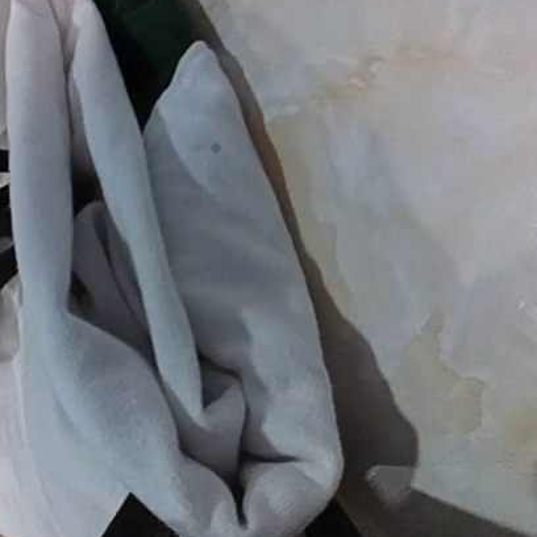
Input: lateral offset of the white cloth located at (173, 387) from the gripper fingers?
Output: Approximately 0.4 in to the left.
